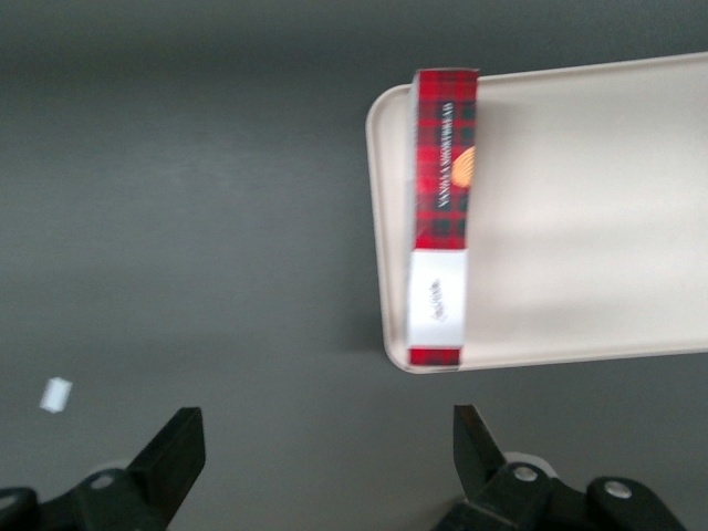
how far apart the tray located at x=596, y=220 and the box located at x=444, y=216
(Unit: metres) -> That's roughly 0.188 metres.
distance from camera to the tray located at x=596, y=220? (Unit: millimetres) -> Its depth is about 397 millimetres.
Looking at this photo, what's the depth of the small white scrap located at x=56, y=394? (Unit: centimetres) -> Roughly 45.5 centimetres from the viewpoint.
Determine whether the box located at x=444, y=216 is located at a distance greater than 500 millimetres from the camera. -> No
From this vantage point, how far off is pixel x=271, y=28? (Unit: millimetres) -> 376 millimetres from the camera.
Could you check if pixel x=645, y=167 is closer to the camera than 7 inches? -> No
